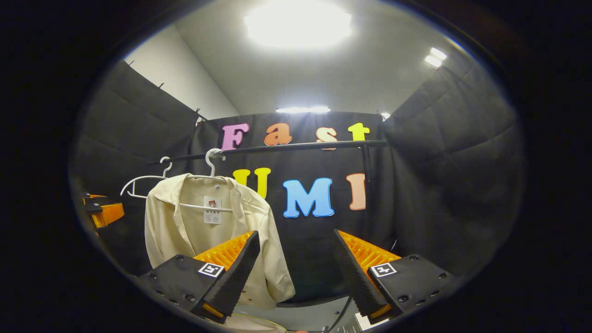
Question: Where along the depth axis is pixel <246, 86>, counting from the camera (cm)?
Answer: Approximately 203.2 centimeters

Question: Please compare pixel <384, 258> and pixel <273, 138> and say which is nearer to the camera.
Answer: Pixel <384, 258>

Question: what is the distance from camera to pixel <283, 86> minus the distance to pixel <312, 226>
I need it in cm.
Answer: Approximately 120.3 centimeters

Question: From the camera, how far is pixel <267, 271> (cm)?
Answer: Approximately 34.9 centimeters

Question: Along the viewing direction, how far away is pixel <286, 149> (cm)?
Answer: Approximately 34.1 centimeters

